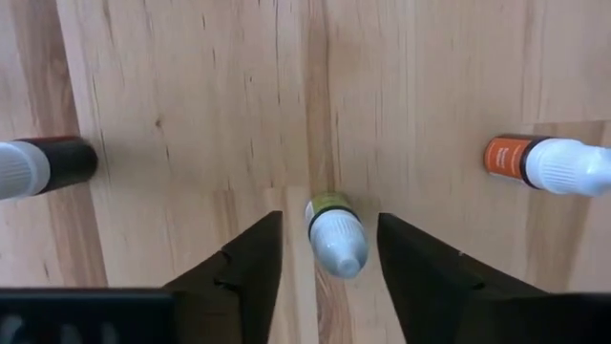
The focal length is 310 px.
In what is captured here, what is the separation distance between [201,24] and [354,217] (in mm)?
90

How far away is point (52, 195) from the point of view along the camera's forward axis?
0.123 metres

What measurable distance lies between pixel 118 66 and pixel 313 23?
75 mm

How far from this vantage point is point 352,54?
11.9 cm

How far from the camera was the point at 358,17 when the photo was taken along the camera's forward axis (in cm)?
11.7

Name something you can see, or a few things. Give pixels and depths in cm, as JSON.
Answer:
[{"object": "orange bottle", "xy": [516, 156], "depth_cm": 10.7}, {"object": "green label", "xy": [333, 234], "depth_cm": 9.2}]

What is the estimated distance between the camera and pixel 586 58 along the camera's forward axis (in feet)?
0.406

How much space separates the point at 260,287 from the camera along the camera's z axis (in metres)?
0.072

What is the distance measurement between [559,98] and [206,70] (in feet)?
0.470

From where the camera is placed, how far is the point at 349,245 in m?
0.088

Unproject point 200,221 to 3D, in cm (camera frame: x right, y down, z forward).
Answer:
(-4.5, 1.9, 12.8)

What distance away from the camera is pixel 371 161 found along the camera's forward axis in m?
0.127

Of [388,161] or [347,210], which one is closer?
[347,210]

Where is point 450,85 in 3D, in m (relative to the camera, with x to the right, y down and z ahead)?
(0.057, -0.036, 0.123)

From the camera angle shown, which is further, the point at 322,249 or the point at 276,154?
the point at 276,154

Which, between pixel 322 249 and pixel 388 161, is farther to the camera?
pixel 388 161

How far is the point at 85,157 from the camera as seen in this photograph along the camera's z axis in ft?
0.378
